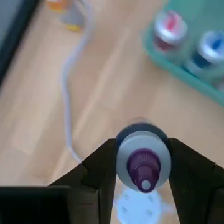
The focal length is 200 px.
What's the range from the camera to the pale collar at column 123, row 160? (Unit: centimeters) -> It's roughly 9.2 centimeters from the lens.
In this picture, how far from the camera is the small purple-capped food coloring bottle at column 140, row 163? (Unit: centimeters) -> About 8.3 centimeters.
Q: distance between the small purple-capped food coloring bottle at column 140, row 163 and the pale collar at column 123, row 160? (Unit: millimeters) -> They're about 11 millimeters apart.
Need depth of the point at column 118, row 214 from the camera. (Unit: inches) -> Estimated at 11.8 inches.
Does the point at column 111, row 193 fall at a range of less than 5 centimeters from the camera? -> nope
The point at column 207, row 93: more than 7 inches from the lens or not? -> yep
